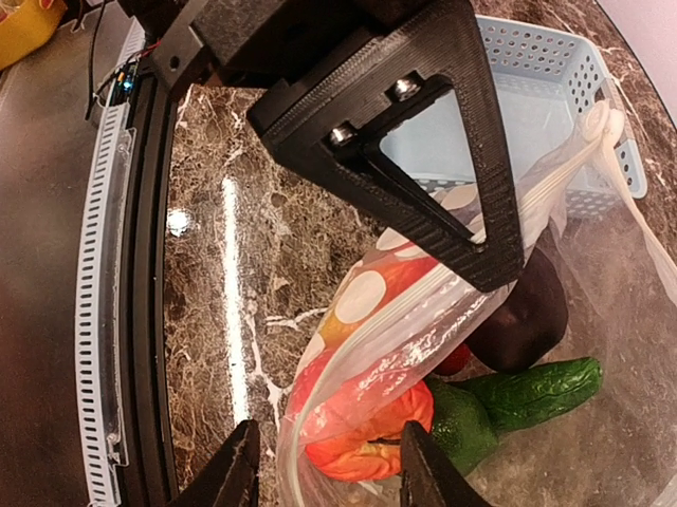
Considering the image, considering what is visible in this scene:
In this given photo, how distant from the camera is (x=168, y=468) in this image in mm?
296

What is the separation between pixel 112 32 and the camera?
0.488 m

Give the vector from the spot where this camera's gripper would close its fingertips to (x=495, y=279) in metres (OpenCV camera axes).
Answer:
(0.049, -0.044, 0.006)

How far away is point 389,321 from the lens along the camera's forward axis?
0.124 metres

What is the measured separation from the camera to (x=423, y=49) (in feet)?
0.231

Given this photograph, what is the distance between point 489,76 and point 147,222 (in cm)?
38.3

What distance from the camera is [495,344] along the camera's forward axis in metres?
0.217

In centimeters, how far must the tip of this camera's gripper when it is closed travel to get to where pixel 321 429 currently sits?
4.7

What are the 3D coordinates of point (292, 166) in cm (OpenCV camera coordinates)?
(-1.0, -2.3, 9.4)

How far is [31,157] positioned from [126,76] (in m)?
0.203

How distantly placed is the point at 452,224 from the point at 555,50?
39.0 cm

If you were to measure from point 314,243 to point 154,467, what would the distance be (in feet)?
0.935

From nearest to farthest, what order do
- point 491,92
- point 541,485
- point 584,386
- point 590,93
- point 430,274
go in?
1. point 491,92
2. point 430,274
3. point 584,386
4. point 541,485
5. point 590,93

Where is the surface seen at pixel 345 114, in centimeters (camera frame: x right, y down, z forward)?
(0.4, -3.4, 8.3)

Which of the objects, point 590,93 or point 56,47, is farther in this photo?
point 56,47

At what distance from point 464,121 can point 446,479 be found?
0.080 metres

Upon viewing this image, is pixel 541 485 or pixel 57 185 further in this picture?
pixel 57 185

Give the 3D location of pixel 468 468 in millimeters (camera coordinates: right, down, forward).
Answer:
(78, 119, 168)

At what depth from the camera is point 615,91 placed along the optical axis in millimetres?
271

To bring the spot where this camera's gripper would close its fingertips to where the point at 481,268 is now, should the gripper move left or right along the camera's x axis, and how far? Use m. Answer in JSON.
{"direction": "right", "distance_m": 0.044}

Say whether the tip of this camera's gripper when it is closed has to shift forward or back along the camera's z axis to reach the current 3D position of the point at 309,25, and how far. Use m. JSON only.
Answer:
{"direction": "back", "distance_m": 0.027}

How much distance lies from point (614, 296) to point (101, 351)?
554mm

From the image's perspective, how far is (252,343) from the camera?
325mm

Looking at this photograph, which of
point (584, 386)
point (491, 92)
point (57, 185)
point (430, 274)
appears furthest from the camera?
point (57, 185)

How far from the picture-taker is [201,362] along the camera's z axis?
1.062 feet

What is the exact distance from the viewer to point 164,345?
0.331 meters

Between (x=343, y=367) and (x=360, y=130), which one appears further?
(x=343, y=367)
